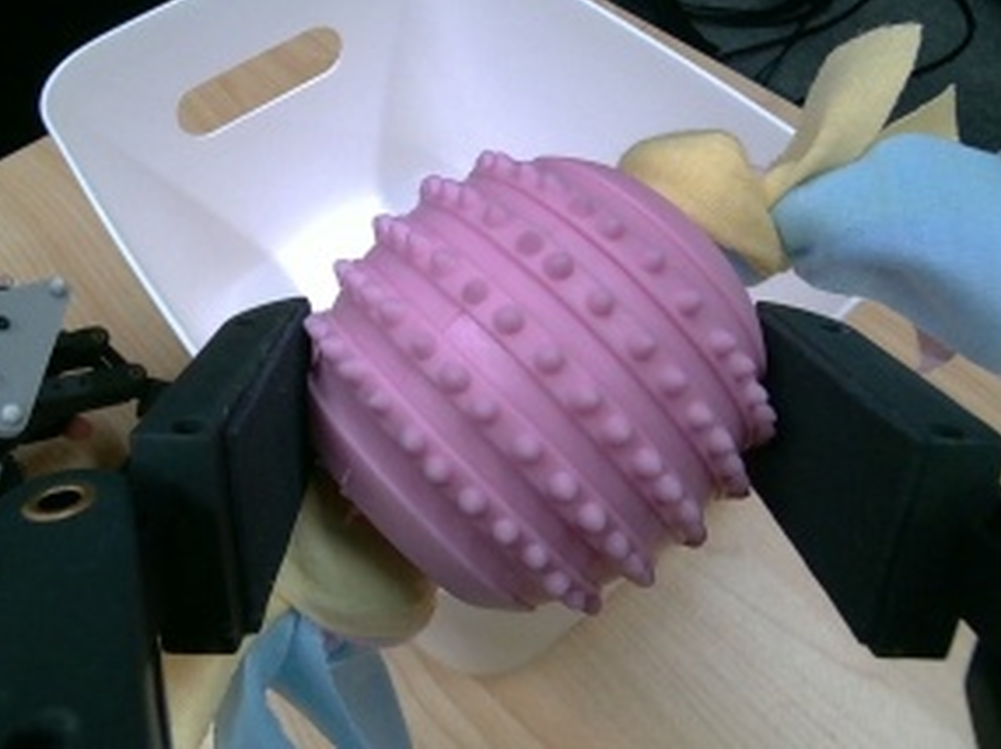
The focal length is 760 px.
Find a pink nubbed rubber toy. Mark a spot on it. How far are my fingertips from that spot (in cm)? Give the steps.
Where the fingertips would meet: at (527, 387), depth ≈ 11.2 cm
Pink nubbed rubber toy: at (544, 411), depth ≈ 8.5 cm
Forward = object depth − fingertip depth = 8.5 − 11.2 = -2.7 cm
Right of the fingertips ≈ 0.0 cm
Down from the fingertips ≈ 0.1 cm
Straight-line distance = √(forward² + right² + down²) = √((-2.7)² + 0.0² + 0.1²) = 2.7 cm
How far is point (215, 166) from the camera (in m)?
0.346
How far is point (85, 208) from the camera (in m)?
0.439
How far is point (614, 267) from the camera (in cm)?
9.0
